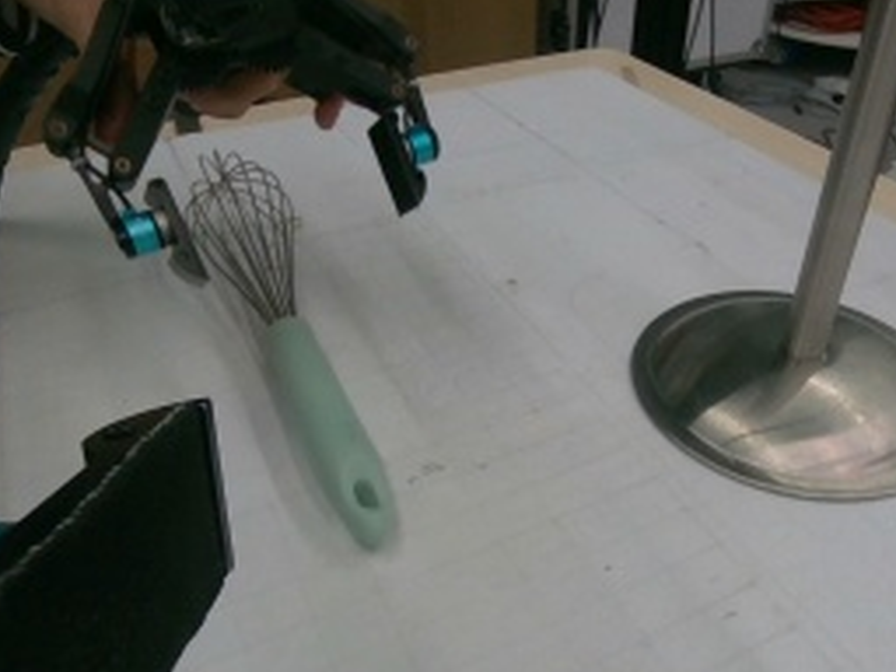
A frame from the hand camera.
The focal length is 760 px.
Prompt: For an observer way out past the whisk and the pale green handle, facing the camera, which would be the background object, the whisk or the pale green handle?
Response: the pale green handle

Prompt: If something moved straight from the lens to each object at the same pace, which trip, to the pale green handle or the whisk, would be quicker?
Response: the pale green handle

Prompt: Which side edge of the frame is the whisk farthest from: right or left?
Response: right

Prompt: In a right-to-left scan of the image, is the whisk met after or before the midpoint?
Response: after

